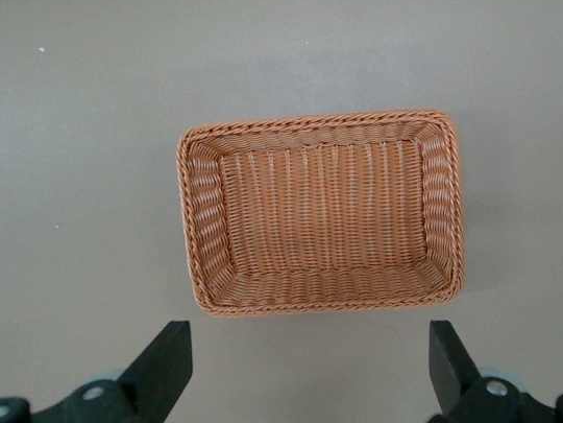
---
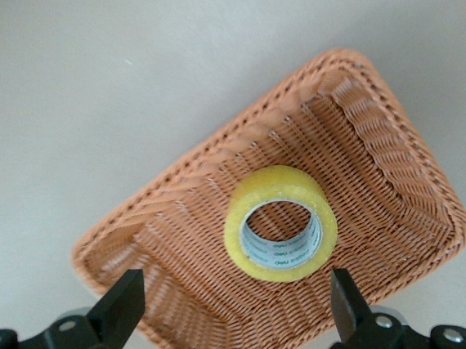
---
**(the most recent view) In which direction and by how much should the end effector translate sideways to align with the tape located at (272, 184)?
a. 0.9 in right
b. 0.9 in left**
a. 0.9 in right

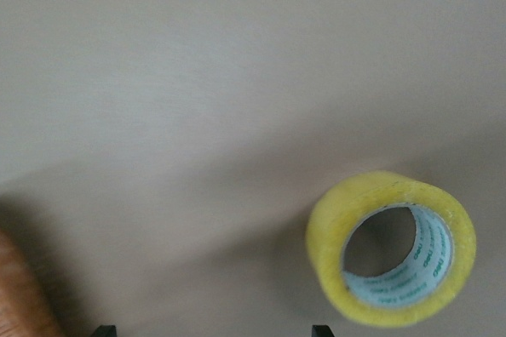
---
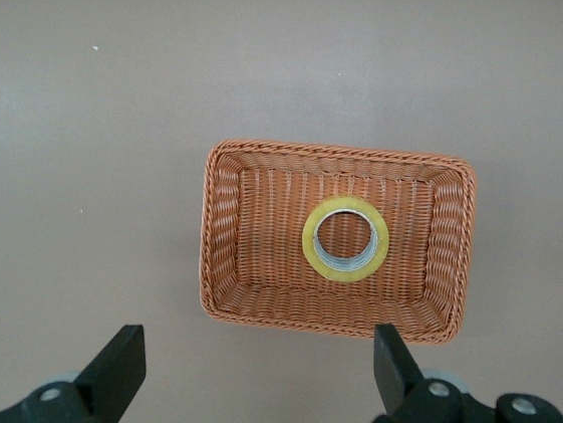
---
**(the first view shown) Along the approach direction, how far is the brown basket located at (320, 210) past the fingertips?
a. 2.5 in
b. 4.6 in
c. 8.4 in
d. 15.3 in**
d. 15.3 in

